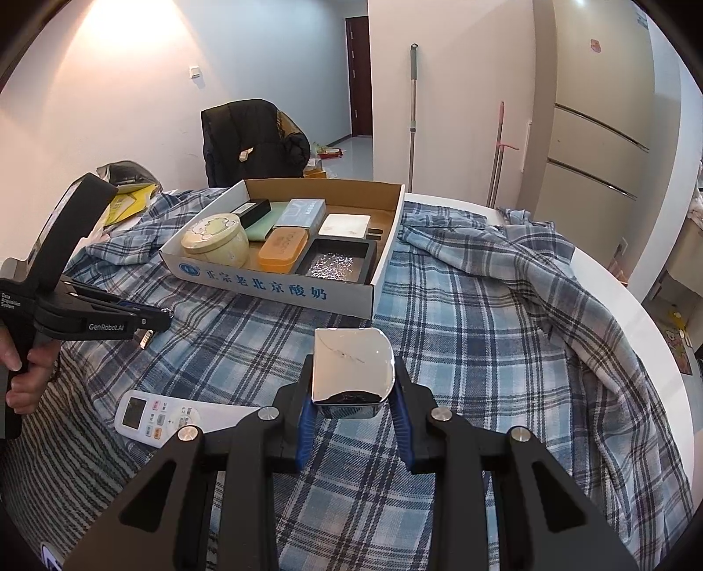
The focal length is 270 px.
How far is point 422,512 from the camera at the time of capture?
110mm

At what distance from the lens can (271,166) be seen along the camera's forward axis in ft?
4.342

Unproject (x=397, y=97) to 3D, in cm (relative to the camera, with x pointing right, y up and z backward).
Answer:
(27.3, 112.7, -123.8)

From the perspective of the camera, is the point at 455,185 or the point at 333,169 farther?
the point at 333,169

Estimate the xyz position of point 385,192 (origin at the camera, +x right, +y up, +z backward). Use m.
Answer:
(0.044, 0.125, -0.318)

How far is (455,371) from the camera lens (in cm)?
17.8

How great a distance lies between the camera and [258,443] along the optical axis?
63 mm

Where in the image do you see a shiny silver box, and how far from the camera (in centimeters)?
(352, 367), 9.6 centimeters

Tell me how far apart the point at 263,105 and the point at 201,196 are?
121.4 centimetres

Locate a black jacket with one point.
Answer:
[251, 136]

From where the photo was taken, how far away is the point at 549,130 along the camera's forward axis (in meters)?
0.721

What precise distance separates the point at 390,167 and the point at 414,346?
5.311 ft

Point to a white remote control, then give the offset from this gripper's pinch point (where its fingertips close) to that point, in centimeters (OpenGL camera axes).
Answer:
(176, 415), offset (-11.7, -4.5, -1.0)

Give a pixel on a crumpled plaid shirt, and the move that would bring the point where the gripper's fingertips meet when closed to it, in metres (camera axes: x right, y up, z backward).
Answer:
(519,259), offset (0.147, 0.066, -0.073)

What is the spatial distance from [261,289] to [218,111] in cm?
150.0

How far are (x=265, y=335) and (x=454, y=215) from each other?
0.275 m

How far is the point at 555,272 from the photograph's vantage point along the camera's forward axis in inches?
7.02

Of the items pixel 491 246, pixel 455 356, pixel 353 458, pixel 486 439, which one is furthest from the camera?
pixel 491 246

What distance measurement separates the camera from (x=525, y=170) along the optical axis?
115.9 centimetres

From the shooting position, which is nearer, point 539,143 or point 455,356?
point 455,356

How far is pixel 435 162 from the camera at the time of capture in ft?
4.674
